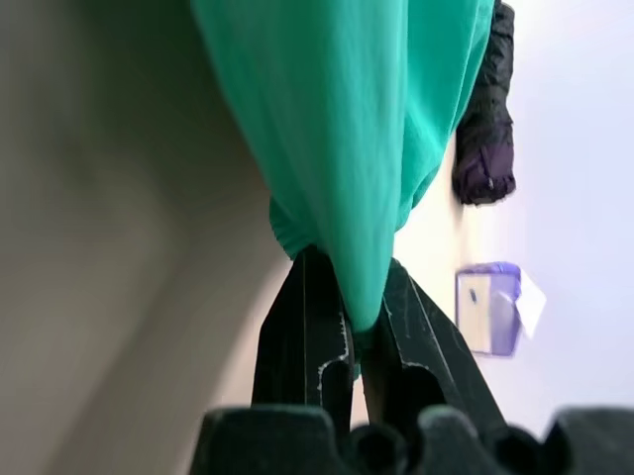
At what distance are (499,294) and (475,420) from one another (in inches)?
15.70

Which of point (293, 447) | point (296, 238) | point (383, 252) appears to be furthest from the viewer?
point (296, 238)

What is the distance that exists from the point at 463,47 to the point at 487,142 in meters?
0.354

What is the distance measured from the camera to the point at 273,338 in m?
0.063

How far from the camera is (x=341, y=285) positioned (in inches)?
2.68

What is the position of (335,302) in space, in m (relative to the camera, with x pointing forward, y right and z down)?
(0.067, 0.004, 0.011)

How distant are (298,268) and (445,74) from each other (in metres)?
0.067

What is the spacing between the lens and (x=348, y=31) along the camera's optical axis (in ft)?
0.208

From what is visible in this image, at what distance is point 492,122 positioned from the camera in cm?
42.1

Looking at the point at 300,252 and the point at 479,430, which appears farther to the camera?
the point at 300,252

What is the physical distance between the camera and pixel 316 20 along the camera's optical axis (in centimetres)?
6.3

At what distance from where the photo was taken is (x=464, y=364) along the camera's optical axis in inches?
2.45

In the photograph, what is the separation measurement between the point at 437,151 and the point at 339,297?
0.058m

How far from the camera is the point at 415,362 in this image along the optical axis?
60mm

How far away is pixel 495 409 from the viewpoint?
0.198 feet

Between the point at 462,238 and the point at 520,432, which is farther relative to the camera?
the point at 462,238

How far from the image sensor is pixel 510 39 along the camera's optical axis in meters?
0.452

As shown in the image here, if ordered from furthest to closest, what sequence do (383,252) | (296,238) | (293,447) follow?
(296,238) → (383,252) → (293,447)

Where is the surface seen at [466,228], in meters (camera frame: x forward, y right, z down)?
(0.490, 0.192, -0.012)

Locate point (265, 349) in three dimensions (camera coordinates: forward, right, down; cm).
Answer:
(6.2, -0.7, 1.8)

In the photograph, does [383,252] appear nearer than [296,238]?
Yes

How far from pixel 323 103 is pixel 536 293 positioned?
1.633 ft
